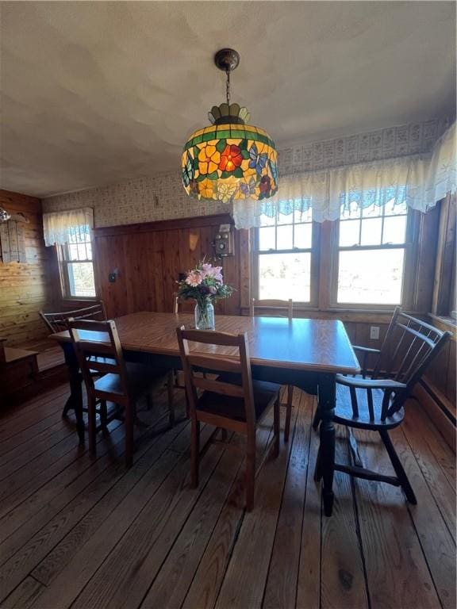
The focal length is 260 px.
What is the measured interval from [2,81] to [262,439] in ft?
9.86

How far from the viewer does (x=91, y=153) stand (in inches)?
109

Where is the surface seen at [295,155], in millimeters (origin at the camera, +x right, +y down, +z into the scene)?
(708, -1579, 2740)

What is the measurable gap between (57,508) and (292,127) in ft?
10.7

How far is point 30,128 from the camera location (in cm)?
226

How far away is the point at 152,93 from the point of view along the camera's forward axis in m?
1.85

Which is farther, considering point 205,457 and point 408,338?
point 408,338

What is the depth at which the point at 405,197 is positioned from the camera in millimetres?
2383

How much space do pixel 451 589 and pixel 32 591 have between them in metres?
1.65

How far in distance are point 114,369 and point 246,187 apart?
1.37 meters

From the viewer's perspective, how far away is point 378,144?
2447mm

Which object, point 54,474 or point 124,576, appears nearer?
point 124,576

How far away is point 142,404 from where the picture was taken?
7.89 feet

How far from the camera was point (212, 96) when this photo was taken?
188 centimetres

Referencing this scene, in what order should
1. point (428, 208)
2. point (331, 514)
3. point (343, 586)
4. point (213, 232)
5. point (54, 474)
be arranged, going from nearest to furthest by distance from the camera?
1. point (343, 586)
2. point (331, 514)
3. point (54, 474)
4. point (428, 208)
5. point (213, 232)

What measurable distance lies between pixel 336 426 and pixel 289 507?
873mm

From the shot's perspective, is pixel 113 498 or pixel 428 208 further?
pixel 428 208

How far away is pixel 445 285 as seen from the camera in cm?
223

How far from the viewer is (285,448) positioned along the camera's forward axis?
1.81 meters

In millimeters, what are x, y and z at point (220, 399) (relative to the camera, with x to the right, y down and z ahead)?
(-50, 568, 1555)

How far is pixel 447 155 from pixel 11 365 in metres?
4.09

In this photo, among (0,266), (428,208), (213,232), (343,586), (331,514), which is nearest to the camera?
(343,586)

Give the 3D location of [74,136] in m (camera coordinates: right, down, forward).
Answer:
(-1.44, -1.58, 2.44)
